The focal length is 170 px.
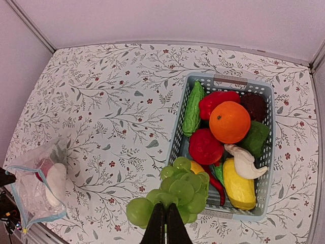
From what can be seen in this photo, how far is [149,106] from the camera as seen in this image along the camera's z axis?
47.7 cm

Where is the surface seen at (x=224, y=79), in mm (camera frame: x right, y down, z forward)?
(140, -94, 375)

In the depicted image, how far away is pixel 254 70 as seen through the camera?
0.457m

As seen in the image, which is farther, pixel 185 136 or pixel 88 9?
pixel 88 9

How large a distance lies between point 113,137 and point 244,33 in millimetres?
508

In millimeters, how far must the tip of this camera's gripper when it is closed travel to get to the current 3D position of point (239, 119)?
221

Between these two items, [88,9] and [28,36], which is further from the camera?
[28,36]

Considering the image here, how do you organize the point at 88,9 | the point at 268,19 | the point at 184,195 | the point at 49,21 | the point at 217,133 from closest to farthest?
the point at 184,195, the point at 217,133, the point at 268,19, the point at 88,9, the point at 49,21

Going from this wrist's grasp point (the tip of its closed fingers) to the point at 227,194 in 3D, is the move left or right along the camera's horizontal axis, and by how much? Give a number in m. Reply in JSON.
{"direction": "right", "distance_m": 0.132}

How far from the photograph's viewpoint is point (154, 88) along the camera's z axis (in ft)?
1.634

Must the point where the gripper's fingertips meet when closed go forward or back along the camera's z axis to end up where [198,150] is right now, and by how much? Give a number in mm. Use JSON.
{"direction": "forward", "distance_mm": 231}

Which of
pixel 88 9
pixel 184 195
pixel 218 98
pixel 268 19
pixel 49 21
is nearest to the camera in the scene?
pixel 184 195

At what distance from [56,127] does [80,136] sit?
4.96 inches

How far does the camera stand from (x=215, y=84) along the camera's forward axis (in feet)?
1.294

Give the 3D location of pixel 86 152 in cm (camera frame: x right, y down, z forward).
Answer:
(-22.1, 9.1, 46.2)

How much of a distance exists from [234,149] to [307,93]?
34.9 centimetres

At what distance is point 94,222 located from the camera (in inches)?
14.88

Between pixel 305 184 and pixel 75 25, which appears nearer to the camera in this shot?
pixel 305 184

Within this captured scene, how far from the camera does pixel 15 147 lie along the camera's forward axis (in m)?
0.542

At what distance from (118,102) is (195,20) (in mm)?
351

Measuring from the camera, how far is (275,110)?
0.397 meters

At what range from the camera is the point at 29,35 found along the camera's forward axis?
23.58 inches

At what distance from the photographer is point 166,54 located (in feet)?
1.781

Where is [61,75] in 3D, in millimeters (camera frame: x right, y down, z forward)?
(-429, -195, 630)

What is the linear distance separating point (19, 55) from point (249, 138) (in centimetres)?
95.0

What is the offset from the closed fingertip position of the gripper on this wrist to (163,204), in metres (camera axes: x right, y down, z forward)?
(-0.001, -0.003, 0.001)

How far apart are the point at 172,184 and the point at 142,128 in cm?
35.5
